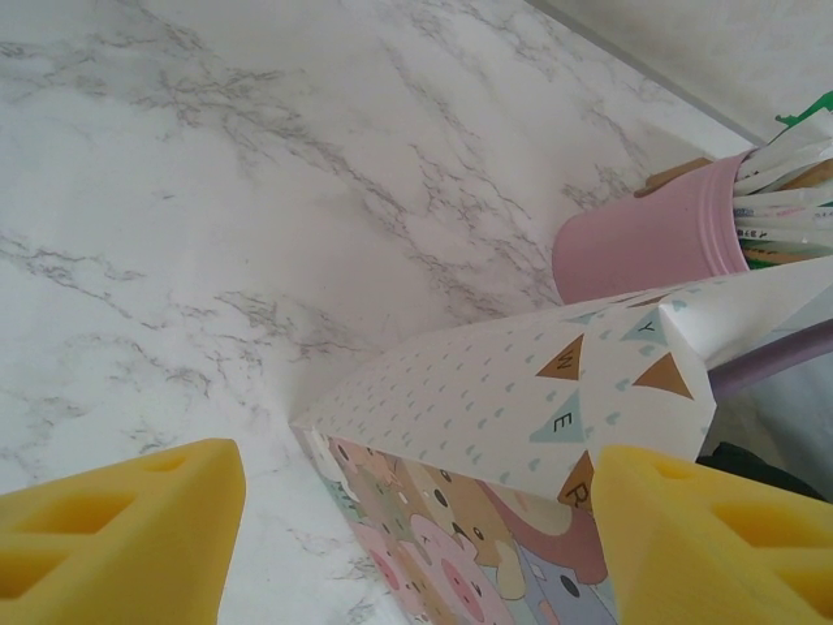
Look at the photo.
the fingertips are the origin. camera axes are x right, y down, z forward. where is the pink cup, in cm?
(17.3, -8.0, 25.1)
